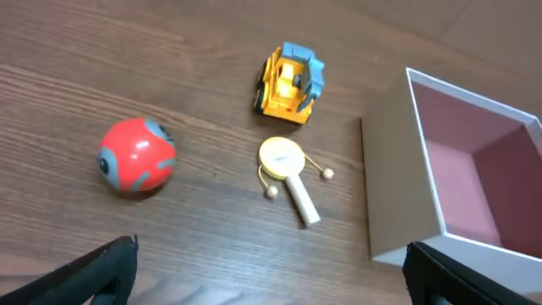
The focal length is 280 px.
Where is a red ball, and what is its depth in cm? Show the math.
Pixel: (136, 157)
Endpoints: (137, 118), (137, 190)
Span in the image = 190 - 118 = 72 px
Physical span ~ 5.6 cm
Distance from the camera = focal length * physical span / span in the image = 280 * 5.6 / 72 = 21.8 cm
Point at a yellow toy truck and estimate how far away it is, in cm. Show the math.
Pixel: (290, 83)
Endpoints: (278, 117), (302, 46)
Span in the image = sqrt((302 - 278)**2 + (117 - 46)**2) = 75 px
Physical span ~ 8.4 cm
Distance from the camera = focal length * physical span / span in the image = 280 * 8.4 / 75 = 31.4 cm
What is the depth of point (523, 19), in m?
0.528
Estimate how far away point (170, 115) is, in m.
0.291
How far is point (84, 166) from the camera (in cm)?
23.8
